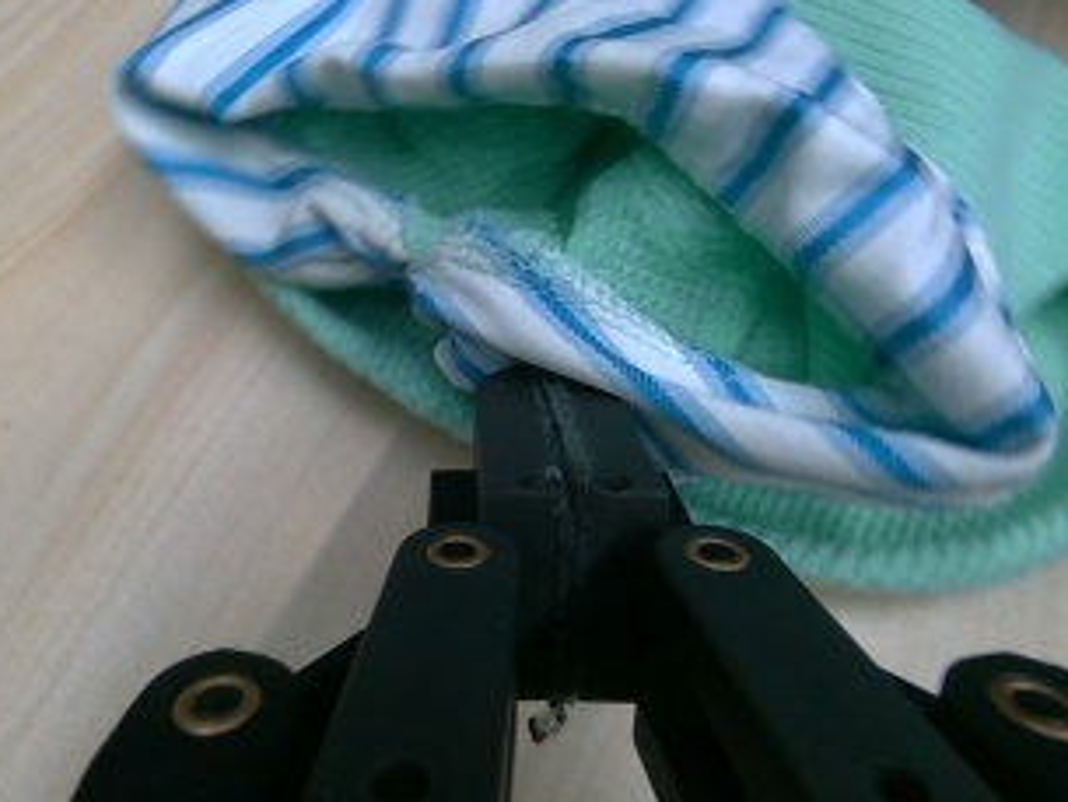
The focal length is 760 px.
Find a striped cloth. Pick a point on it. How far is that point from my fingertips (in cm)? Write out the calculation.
Where the fingertips would meet: at (537, 432), depth ≈ 11.4 cm
Striped cloth: at (656, 43), depth ≈ 8.7 cm
Ahead = object depth - fingertip depth = 8.7 - 11.4 = -2.7 cm
Right of the fingertips ≈ 1.1 cm
Down from the fingertips ≈ -4.6 cm
Distance = √(ahead² + right² + down²) = √((-2.7)² + 1.1² + (-4.6)²) = 5.4 cm
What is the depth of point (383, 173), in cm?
11.0
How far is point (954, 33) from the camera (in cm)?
12.9
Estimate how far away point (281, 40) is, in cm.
10.6
